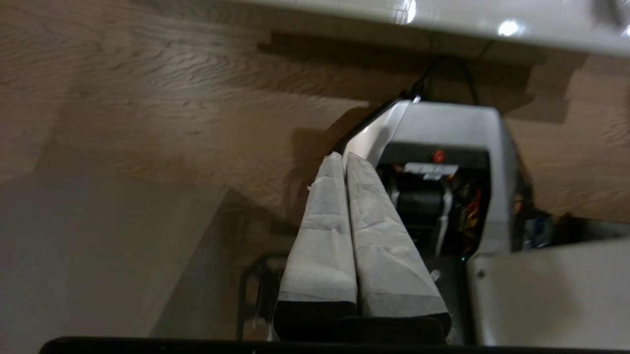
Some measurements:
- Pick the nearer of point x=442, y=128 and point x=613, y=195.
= point x=442, y=128
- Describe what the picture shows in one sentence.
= A dim view looks down past two closed gripper fingers at a wood-grain floor, with a silver and black machine with exposed internal parts on the right.
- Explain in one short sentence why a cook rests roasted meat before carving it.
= Resting helps the meat hold on to more of its juices when it is cut.
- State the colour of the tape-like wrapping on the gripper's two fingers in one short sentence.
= The wrapping is mostly whitish grey.
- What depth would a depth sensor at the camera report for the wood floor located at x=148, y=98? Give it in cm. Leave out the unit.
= 89.4
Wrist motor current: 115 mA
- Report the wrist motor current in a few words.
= 115 mA
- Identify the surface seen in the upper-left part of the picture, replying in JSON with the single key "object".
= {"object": "wooden floor"}
